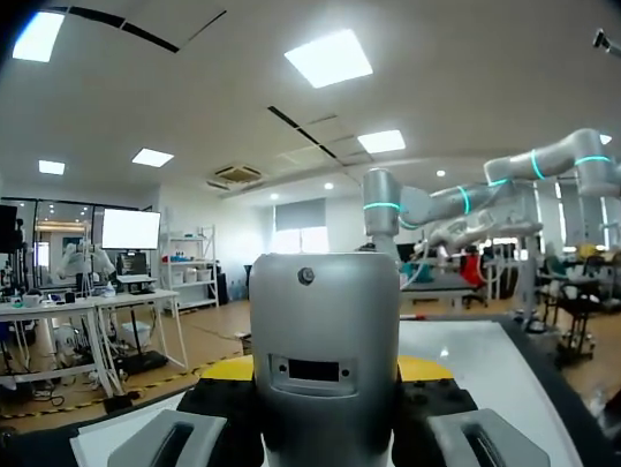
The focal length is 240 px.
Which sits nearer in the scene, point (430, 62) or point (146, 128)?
point (430, 62)

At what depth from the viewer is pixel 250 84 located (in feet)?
6.64

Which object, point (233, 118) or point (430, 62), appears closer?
point (430, 62)

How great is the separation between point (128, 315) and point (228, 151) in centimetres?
329.2

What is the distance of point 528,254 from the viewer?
1.54 meters

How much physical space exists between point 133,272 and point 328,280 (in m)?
2.45

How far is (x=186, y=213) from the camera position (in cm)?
471.9

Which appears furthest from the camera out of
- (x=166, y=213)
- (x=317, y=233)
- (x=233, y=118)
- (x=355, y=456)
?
(x=317, y=233)

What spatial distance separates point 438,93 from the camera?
203.5 cm

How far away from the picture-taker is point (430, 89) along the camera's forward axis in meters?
1.99

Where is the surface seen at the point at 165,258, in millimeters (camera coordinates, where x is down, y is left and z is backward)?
(426, 2785, -4059)

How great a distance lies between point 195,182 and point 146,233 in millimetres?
2940

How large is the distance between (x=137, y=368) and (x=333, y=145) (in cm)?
370.2

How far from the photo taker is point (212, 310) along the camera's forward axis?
4.33 metres

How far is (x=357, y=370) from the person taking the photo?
6.6cm

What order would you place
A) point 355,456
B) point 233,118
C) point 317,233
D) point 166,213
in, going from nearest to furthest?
point 355,456, point 233,118, point 166,213, point 317,233

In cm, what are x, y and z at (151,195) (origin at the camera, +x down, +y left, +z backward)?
(-87.7, 343.7, -442.0)

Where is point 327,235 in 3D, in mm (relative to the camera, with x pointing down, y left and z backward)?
(51, -384, -5436)

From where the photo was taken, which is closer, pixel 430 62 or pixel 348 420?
pixel 348 420

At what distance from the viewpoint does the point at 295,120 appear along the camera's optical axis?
2.77 metres

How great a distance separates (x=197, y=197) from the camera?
16.276 feet

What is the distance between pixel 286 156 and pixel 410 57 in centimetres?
256.7

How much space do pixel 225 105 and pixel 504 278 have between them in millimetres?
5222
